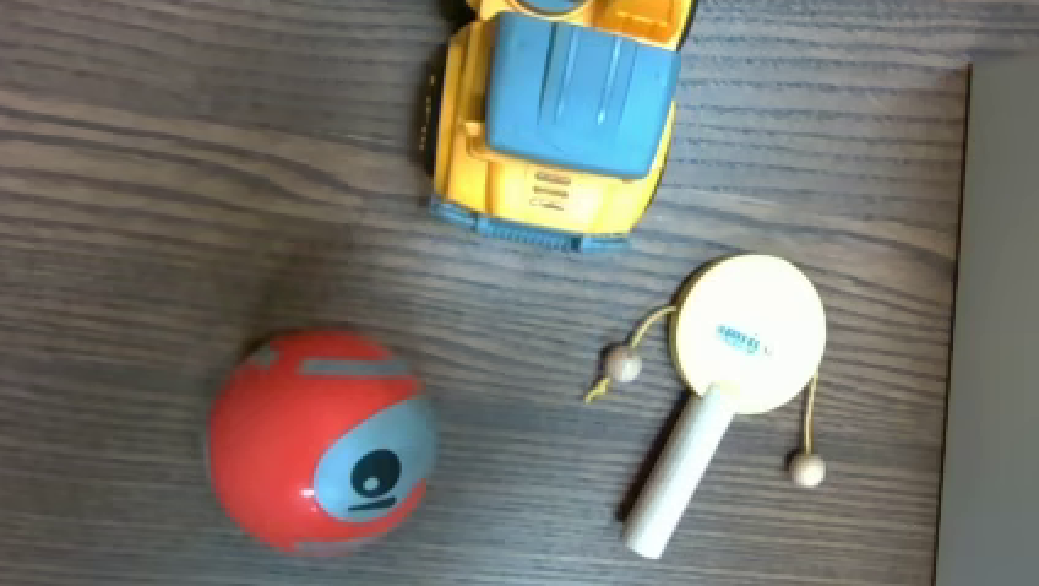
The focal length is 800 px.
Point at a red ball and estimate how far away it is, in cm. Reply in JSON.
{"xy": [319, 422], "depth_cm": 18.5}
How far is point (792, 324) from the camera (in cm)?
25.0
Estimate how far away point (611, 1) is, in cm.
17.2
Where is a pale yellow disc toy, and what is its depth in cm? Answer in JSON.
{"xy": [748, 329], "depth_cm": 24.7}
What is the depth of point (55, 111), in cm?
20.8
